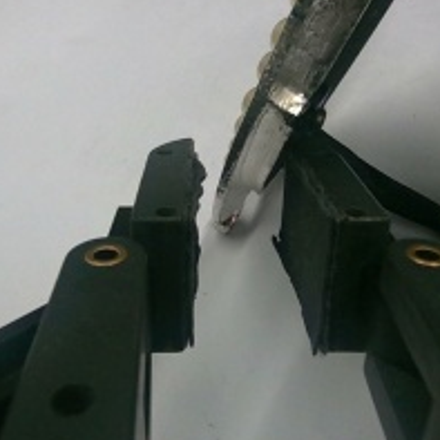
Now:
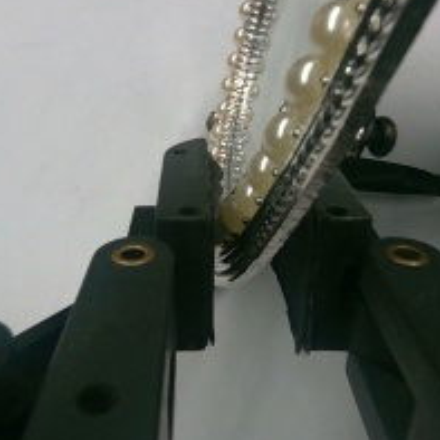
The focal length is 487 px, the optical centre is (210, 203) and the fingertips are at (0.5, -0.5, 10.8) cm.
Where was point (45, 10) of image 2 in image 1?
[98, 10]
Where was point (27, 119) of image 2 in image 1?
[80, 104]
